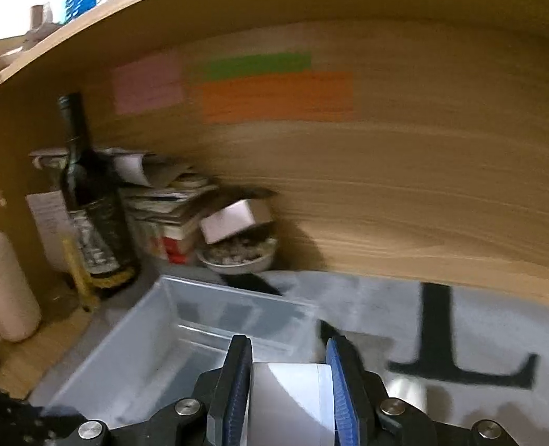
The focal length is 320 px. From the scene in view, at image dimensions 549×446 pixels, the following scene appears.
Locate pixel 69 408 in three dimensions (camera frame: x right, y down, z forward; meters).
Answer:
(-0.166, 0.139, 0.185)

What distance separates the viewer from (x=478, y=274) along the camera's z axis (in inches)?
14.90

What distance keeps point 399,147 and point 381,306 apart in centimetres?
19.2

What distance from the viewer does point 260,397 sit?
89 mm

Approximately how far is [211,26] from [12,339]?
0.498 metres

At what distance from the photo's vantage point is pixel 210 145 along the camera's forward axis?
1.509 feet

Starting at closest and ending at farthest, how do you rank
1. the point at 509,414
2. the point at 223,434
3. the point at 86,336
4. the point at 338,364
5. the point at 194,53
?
the point at 223,434
the point at 338,364
the point at 509,414
the point at 86,336
the point at 194,53

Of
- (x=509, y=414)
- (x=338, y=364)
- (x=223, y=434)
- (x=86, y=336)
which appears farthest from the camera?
(x=86, y=336)

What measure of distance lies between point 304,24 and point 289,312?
1.084ft

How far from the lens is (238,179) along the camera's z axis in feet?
1.524

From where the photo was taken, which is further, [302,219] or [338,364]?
[302,219]

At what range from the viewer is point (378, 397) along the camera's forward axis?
7.4 centimetres

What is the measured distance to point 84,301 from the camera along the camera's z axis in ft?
1.404

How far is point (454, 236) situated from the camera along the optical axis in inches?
14.84

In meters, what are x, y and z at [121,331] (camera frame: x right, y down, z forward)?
(-0.137, 0.093, 0.253)

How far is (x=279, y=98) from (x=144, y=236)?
25.5 centimetres

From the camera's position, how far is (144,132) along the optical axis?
49.1 centimetres

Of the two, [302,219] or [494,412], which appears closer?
[494,412]

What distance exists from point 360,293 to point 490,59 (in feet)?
1.079

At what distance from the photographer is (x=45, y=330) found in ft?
1.210

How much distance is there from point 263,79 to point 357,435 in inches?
16.04

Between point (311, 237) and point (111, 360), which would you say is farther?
point (311, 237)

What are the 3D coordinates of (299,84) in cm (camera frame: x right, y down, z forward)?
(3.0, -17.5, 37.8)
